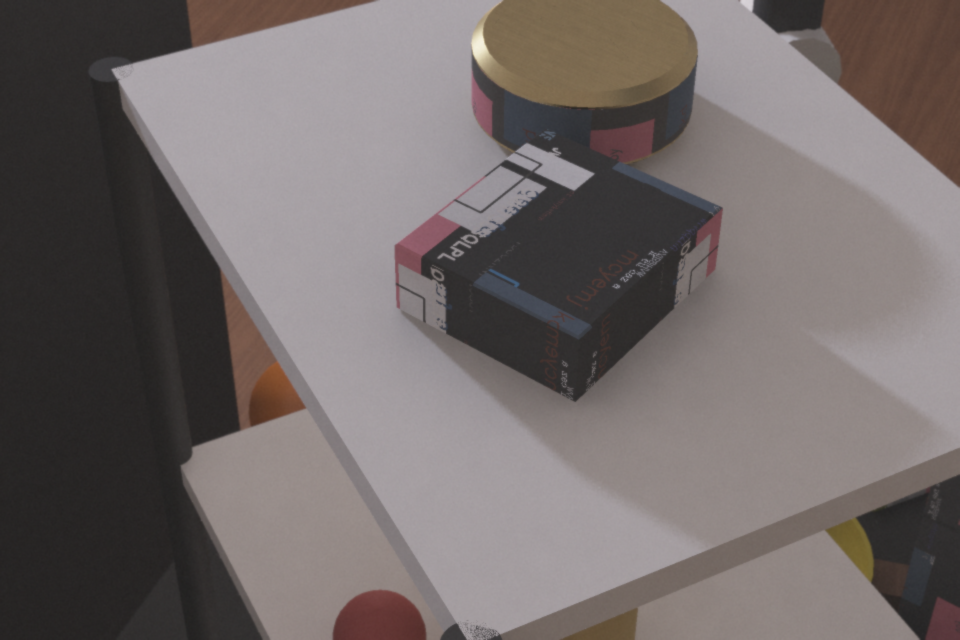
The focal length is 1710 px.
Tell me how far into the scene the spot at x=291, y=400 sits, measured from the camera. I need it in cm. Answer: approx. 109.8cm
Tell me how far into the scene the box @ x=557, y=261 sits, measured from the camera. I need it in cm. Answer: approx. 55.0cm
Tell me how far into the scene the can @ x=584, y=74 sits, measured from the camera. I need it in cm. Answer: approx. 61.9cm
Tell me how far into the scene the spot at x=245, y=228 sits, measured from the camera. I need it in cm. Answer: approx. 60.7cm
Tell me how far into the scene the spot at x=901, y=552 sits, measured from the camera. I need it in cm. Answer: approx. 109.2cm
